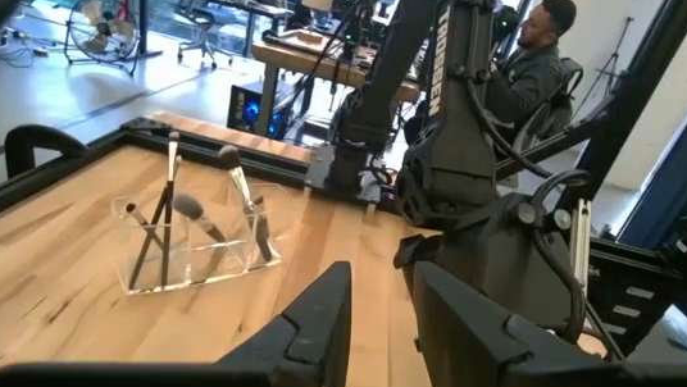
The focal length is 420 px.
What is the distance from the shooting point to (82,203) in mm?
515

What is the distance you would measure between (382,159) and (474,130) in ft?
1.288

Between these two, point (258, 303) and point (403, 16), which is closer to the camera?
point (258, 303)

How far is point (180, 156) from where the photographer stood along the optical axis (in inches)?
26.03

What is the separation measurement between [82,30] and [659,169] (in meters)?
4.743

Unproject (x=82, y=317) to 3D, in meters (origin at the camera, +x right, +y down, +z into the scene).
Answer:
(-0.233, 0.111, 0.366)

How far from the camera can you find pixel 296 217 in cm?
60.8

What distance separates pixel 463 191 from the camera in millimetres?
302

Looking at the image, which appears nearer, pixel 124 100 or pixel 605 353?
pixel 605 353

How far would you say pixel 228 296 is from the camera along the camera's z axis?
17.04 inches

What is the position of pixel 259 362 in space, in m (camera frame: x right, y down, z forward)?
(-0.012, 0.024, 0.058)

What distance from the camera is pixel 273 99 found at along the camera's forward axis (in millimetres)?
1963

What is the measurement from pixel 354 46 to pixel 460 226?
1823 mm

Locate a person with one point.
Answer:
(550, 40)

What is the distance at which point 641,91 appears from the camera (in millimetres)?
572

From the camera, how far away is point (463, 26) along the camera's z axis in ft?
1.087

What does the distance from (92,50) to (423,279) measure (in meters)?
4.466

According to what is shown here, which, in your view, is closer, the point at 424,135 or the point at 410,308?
the point at 424,135
